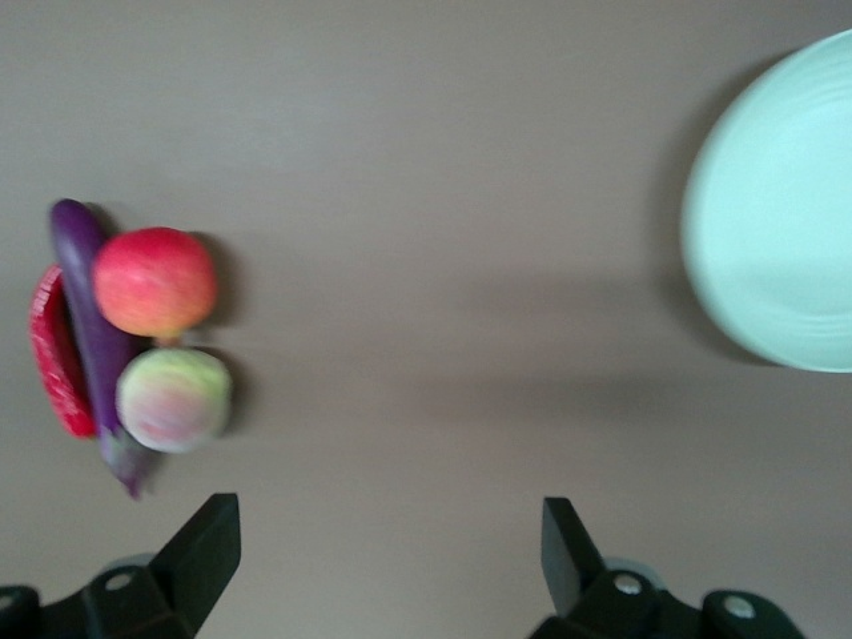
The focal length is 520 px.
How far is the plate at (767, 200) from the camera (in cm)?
34.8
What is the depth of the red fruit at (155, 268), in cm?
35.8
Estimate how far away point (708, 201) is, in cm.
35.0
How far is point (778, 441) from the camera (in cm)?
39.6
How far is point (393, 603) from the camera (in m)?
0.456
